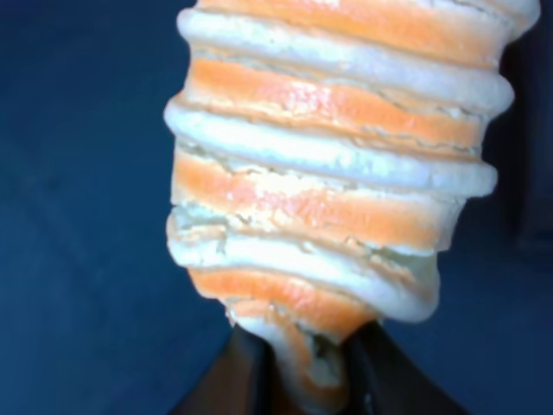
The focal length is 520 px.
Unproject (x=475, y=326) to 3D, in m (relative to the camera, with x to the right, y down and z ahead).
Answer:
(0.103, 0.063, 0.274)

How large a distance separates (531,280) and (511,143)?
0.231ft

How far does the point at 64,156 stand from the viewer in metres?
0.278

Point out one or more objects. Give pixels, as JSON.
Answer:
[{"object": "roll", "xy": [333, 165]}]

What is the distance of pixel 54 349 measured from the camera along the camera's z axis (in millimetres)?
293

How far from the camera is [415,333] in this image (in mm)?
277

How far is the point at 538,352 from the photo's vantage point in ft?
0.895

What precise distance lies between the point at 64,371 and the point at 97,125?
0.137m

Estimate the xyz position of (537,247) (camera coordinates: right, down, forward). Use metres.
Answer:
(0.131, 0.022, 0.265)

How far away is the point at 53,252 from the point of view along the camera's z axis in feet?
0.936

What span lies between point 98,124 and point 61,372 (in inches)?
5.47

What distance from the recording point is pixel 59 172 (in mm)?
279

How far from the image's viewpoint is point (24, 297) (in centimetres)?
29.0

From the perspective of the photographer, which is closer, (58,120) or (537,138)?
(537,138)

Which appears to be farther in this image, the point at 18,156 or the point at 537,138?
the point at 18,156

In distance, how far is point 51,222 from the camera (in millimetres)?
283

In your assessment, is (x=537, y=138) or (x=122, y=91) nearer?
(x=537, y=138)
